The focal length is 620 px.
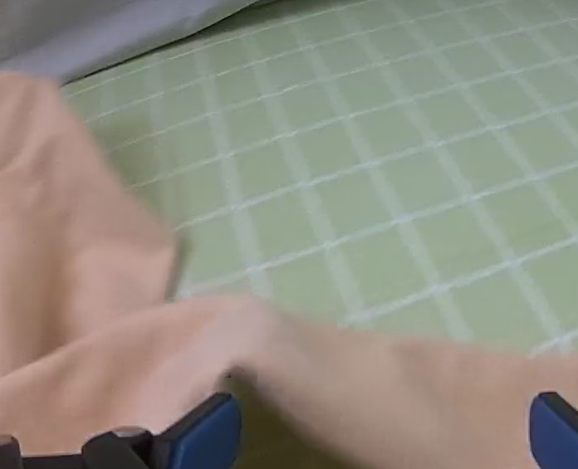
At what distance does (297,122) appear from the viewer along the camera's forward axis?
1.207 ft

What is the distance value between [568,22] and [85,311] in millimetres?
368

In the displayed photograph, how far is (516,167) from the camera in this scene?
307mm

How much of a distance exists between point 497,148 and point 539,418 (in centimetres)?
23.1

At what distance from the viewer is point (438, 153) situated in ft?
1.063

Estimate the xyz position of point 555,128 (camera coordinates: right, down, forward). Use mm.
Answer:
(148, -61, 322)

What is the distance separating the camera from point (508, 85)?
0.355 meters

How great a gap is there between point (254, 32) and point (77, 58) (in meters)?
0.144

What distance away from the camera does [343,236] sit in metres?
0.298

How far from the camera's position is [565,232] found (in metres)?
0.271

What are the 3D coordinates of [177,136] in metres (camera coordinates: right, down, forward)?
(-0.071, -0.061, 0.384)

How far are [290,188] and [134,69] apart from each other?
0.207m

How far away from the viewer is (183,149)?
1.220 feet

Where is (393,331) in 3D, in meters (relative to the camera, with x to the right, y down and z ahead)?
(0.043, 0.041, 0.256)

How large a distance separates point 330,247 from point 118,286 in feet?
0.350

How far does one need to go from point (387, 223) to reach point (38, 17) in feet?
1.102

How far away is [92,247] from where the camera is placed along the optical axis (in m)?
0.317

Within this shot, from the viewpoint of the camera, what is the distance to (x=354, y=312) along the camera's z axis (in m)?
0.266
